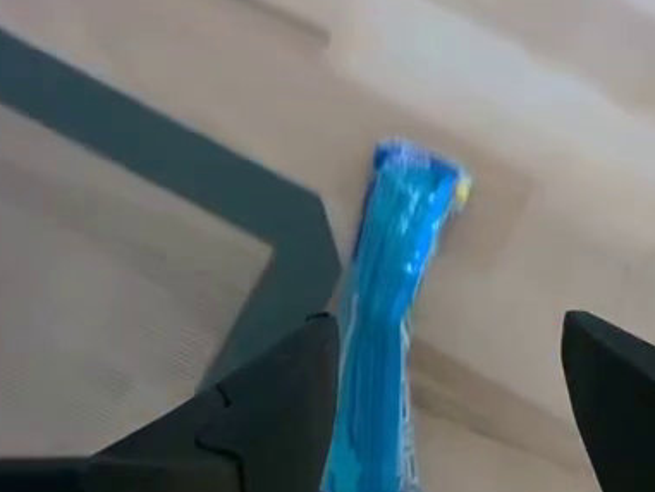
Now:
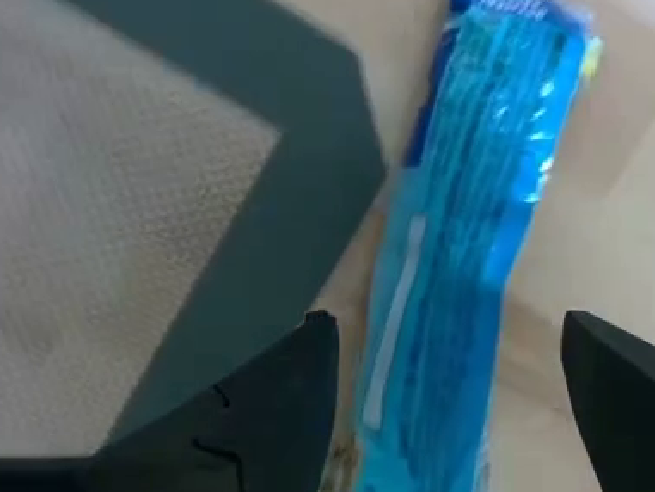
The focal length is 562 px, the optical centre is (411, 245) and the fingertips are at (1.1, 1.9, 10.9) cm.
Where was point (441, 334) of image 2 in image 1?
[368, 356]
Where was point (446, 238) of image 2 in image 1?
[370, 297]
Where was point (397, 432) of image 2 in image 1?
[346, 427]
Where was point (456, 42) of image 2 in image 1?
[376, 183]
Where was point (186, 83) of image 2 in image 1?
[210, 218]
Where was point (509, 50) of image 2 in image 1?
[407, 185]
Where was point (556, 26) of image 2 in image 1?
[432, 170]
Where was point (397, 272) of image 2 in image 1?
[347, 324]
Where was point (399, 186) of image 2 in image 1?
[348, 274]
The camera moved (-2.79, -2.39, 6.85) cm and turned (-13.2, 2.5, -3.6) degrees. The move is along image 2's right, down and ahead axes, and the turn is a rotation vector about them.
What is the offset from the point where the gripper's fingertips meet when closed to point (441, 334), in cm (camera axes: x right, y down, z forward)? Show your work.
In image 1: (368, 356)
Lens distortion: small
With the camera's turn undone = (368, 356) rotated by (13.2, -2.5, 3.6) degrees = (341, 222)
Shift in y = 222 − 334 = -112 px
Pixels from centre = 222 − 245 = -23 px
Depth = (focal length × move down − pixels from centre × move ahead) ÷ shift = (562 × (-2.39) − (-23) × 6.85) ÷ (-112) = (-1343.18 − (-157.55)) ÷ (-112) = -1185.63 ÷ (-112) = 10.6 cm
Right of the camera = (x − centre x) × depth ÷ focal length = (441 − 411) × 10.6 ÷ 562 = 0.6 cm
Down from the camera = (y − centre y) × depth ÷ focal length = (334 − 245) × 10.6 ÷ 562 = 1.7 cm
Offset = (right, down, depth) − fingertips = (0.6, 1.7, 10.6) − (1.1, 1.9, 10.9) = (-0.5, -0.2, -0.3) cm
Would closing now pinch that exact spot? yes
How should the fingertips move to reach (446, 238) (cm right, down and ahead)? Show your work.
In image 1: (370, 297)
Lens distortion: small
With the camera's turn undone = (370, 297) rotated by (13.2, -2.5, 3.6) degrees = (346, 163)
Shift in x = 346 − 446 = -100 px
Pixels from centre = 346 − 411 = -65 px
Depth = (focal length × move right − pixels from centre × move ahead) ÷ shift = (562 × (-2.79) − (-65) × 6.85) ÷ (-100) = (-1567.98 − (-445.25)) ÷ (-100) = -1122.73 ÷ (-100) = 11.2 cm
Right of the camera = (x − centre x) × depth ÷ focal length = (446 − 411) × 11.2 ÷ 562 = 0.7 cm
Down from the camera = (y − centre y) × depth ÷ focal length = (238 − 245) × 11.2 ÷ 562 = -0.1 cm
Offset = (right, down, depth) − fingertips = (0.7, -0.1, 11.2) − (1.1, 1.9, 10.9) = (-0.4, -2.0, 0.3) cm
Would closing now pinch that exact spot? maybe
